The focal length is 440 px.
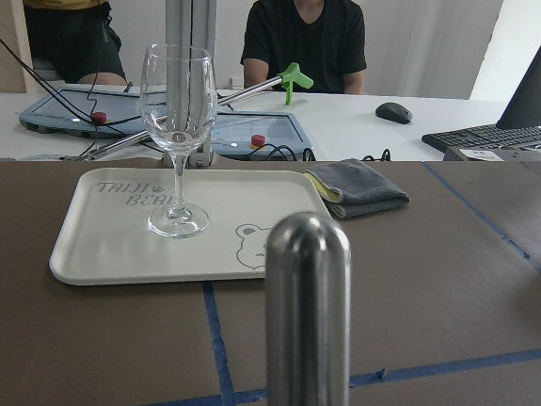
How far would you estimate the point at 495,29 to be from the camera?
6.790 feet

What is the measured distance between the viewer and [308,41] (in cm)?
166.0

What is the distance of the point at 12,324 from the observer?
0.36 m

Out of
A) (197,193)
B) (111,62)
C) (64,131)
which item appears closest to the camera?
(197,193)

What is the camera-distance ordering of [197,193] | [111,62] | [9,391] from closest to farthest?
[9,391], [197,193], [111,62]

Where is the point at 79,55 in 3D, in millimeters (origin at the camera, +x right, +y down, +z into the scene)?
(-626, -484, 1436)

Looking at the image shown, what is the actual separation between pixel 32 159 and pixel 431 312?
2.386 ft

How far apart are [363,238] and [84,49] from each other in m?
1.28

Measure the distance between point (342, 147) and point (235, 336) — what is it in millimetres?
737

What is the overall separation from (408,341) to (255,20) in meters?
1.50

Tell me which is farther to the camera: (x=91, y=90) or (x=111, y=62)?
(x=111, y=62)

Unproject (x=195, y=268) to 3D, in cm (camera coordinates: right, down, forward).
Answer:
(-7.7, 6.8, 44.9)

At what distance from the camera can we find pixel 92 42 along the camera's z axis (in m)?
1.45

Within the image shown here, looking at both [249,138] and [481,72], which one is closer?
[249,138]

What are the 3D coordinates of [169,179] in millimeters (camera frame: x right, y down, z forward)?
(-138, -32, 600)

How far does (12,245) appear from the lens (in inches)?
17.75

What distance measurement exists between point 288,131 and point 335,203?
1.600 feet

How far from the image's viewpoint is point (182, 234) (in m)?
0.49

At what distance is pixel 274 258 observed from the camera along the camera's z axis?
98 mm

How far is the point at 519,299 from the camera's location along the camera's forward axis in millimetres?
468

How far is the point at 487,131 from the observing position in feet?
4.02

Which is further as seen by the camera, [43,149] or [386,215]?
[43,149]

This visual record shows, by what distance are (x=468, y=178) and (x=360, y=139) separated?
1.332 ft
